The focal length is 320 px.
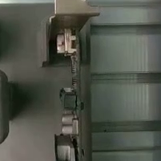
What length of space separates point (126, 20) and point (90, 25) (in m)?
0.030

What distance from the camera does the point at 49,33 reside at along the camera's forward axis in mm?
196

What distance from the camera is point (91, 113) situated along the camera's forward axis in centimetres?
26.1

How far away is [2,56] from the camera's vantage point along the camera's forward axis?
0.249 meters

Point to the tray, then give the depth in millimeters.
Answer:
[27, 68], 251 millimeters

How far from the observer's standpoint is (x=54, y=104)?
25.2 cm

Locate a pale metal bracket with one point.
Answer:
(69, 17)

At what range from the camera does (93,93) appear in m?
0.261

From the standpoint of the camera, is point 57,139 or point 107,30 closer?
point 57,139

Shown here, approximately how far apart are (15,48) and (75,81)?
0.089 meters

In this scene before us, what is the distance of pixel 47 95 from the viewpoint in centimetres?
25.2

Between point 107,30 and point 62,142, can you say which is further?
point 107,30

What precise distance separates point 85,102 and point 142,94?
0.157 ft

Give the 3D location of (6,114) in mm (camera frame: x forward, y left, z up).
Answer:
(115, 28, -13)

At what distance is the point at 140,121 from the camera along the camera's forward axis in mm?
264

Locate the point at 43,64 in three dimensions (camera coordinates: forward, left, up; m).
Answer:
(0.230, 0.027, 0.012)

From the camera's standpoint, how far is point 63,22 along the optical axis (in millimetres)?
154

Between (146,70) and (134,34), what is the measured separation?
31mm
